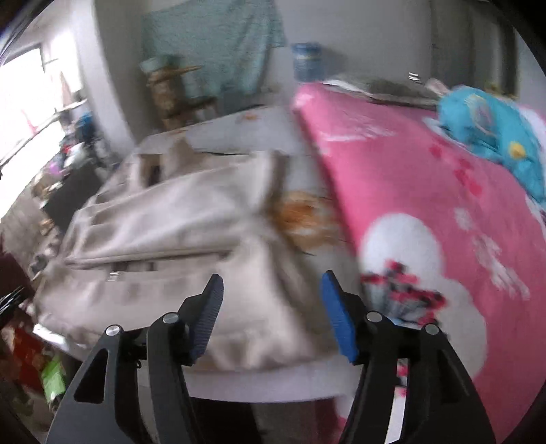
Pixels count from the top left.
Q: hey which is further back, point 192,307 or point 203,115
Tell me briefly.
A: Point 203,115, I'd say.
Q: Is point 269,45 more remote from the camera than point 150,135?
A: no
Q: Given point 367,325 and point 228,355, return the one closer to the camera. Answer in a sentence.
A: Point 367,325 is closest.
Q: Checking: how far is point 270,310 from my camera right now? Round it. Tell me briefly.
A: About 18 cm from the camera.
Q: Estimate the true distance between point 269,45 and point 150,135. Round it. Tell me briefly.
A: Around 138 cm.
